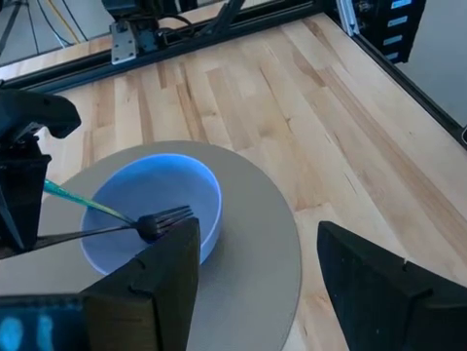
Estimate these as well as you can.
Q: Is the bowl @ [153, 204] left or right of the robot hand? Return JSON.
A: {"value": "left"}
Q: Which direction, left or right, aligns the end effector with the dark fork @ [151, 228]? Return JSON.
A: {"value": "left"}
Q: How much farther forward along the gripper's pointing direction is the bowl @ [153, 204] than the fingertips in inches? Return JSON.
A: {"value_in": 10.1}
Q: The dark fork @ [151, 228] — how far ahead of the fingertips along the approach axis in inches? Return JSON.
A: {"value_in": 8.7}
